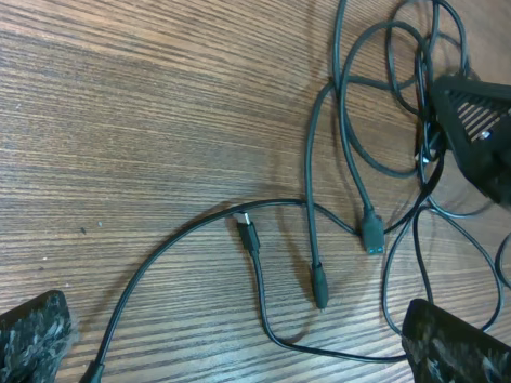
Give me the fingertip distance to the small plug at <374, 227>. I need it in meters. Format: JSON
=> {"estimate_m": 0.181}
